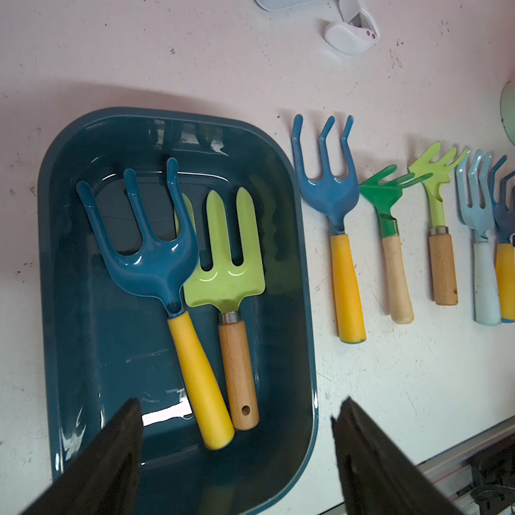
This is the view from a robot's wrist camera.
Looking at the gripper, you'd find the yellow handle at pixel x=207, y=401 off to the left in this shot.
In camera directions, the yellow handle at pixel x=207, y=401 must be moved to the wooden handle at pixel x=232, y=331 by 19 mm to the right, 47 mm up and 11 mm forward.
